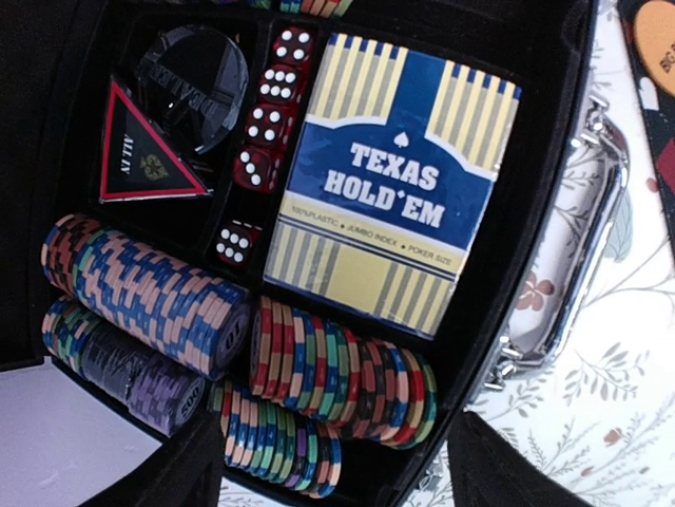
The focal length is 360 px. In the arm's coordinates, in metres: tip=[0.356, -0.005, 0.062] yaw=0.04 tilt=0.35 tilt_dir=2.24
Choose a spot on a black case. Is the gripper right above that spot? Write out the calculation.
Black case: pixel (61, 48)
Going straight down, the gripper lands at: (348, 396)
Offset right in the image ≈ -0.133 m
Offset up in the image ≈ 0.139 m
Image right, in the arm's axes = (cos(yaw), sin(yaw)) = (cos(0.04), sin(0.04)) = (0.999, 0.040)
Image up, in the arm's axes = (-sin(yaw), cos(yaw)) = (-0.040, 0.999)
Move = offset right · image right + offset up · image up = -0.133 · (0.999, 0.040) + 0.139 · (-0.040, 0.999) = (-0.138, 0.134) m
New position = tip + move = (0.356, -0.005) + (-0.138, 0.134) = (0.218, 0.129) m
Length of the move = √((-0.138)² + 0.134²) = 0.192 m
Lined up (within 0.02 m)? 0.192 ≥ 0.02, so no
